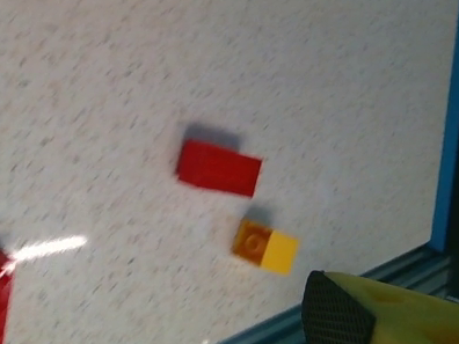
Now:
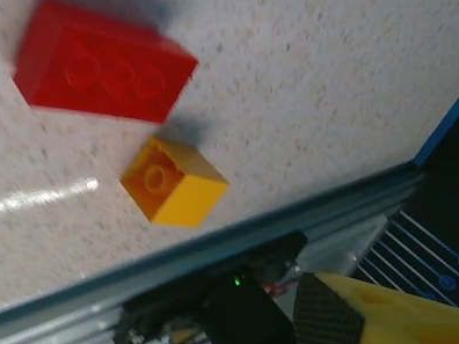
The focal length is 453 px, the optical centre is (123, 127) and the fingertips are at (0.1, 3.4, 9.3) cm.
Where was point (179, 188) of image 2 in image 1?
[270, 241]
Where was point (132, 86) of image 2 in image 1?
[230, 173]
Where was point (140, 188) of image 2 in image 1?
[245, 252]
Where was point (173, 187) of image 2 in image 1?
[265, 244]
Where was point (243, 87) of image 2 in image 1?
[285, 183]
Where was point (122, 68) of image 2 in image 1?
[228, 165]
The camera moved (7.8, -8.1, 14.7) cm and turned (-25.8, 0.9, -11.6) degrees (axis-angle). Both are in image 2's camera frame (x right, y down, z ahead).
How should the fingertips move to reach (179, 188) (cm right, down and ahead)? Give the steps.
Match in image 1: (270, 241)
Lens distortion: small
Corrected for the turn = (270, 241) rotated by (25.8, -0.9, 11.6) degrees = (254, 61)
Shift in y = 61 - 188 = -127 px
Pixels from centre = 61 - 127 = -66 px
Depth = (focal length · move down - pixels from centre · move ahead) / shift = (453 · (-8.1) - (-66) · 14.7) / (-127) = (-3669.3 - (-970.2)) / (-127) = -2699.1 / (-127) = 21.3 cm
Right of the camera = (x - centre x) · depth / focal length = (179 - 123) · 21.3 / 453 = 2.6 cm
Down from the camera = (y - centre y) · depth / focal length = (188 - 127) · 21.3 / 453 = 2.9 cm
Offset = (right, down, depth) - fingertips = (2.6, 2.9, 21.3) - (0.1, 3.4, 9.3) = (2.5, -0.5, 12.0) cm
Is that point where the fingertips would close? no
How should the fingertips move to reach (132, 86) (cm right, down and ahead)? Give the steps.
Match in image 1: (230, 173)
Lens distortion: small
Corrected for the turn = (230, 173) rotated by (25.8, -0.9, 11.6) degrees = (237, -14)
Shift in x = 237 - 132 = 105 px
Pixels from centre = 237 - 123 = 114 px
Depth = (focal length · move right - pixels from centre · move ahead) / shift = (453 · 7.8 - 114 · 14.7) / 105 = (3533.4 - 1675.8) / 105 = 1857.6 / 105 = 17.7 cm
Right of the camera = (x - centre x) · depth / focal length = (132 - 123) · 17.7 / 453 = 0.4 cm
Down from the camera = (y - centre y) · depth / focal length = (86 - 127) · 17.7 / 453 = -1.6 cm
Offset = (right, down, depth) - fingertips = (0.4, -1.6, 17.7) - (0.1, 3.4, 9.3) = (0.3, -5.0, 8.4) cm
Is that point where the fingertips would close? no
